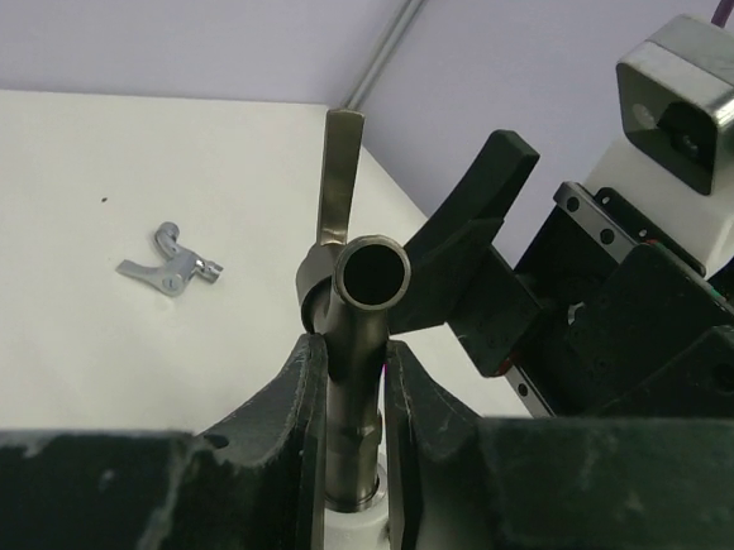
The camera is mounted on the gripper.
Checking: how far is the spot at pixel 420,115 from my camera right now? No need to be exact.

93 centimetres.

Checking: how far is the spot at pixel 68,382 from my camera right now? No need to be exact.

39 centimetres.

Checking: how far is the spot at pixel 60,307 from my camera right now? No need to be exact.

43 centimetres.

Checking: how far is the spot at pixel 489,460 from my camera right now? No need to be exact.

3 centimetres.

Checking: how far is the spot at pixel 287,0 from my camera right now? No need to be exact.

72 centimetres.

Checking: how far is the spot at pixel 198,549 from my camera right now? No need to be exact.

3 centimetres.

